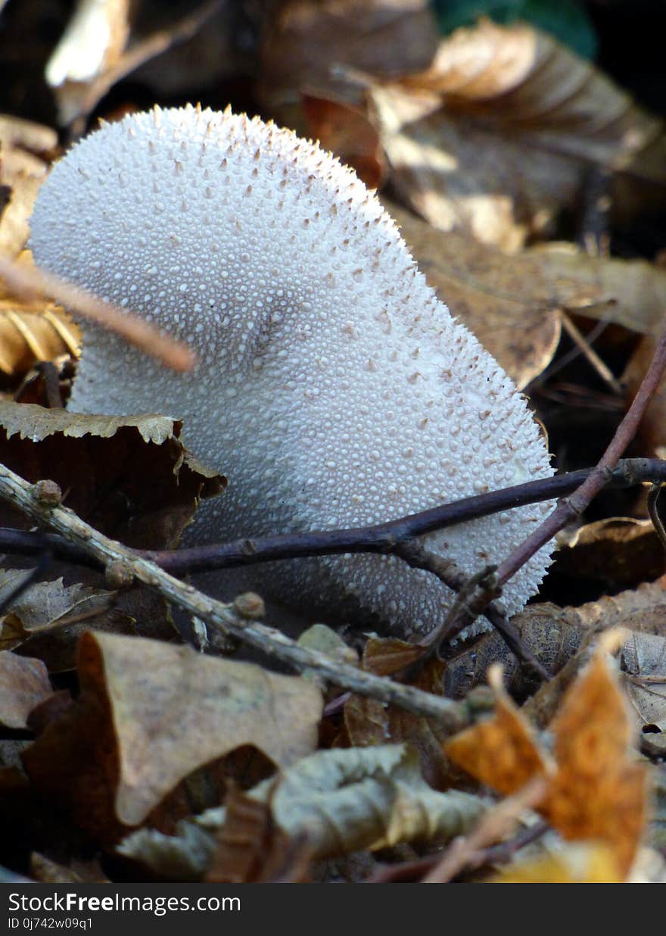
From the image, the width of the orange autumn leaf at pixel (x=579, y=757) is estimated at 0.018 meters.
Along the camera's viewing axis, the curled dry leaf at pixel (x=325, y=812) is 0.135 meters out.
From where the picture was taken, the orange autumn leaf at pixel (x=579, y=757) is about 0.128 meters away.
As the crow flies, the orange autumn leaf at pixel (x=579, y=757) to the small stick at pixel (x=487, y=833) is 0.011 meters.
